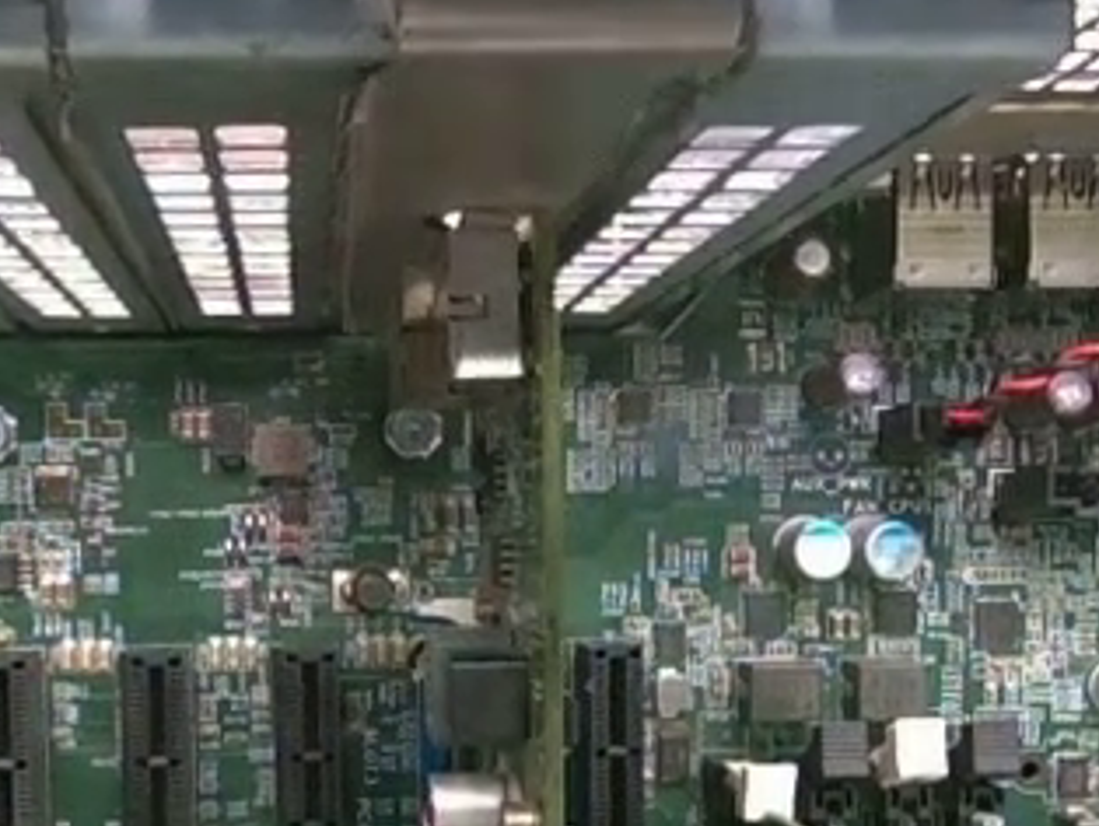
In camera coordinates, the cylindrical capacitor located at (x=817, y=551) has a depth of 18.7 centimetres.
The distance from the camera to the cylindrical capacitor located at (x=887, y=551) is 18.8 centimetres.
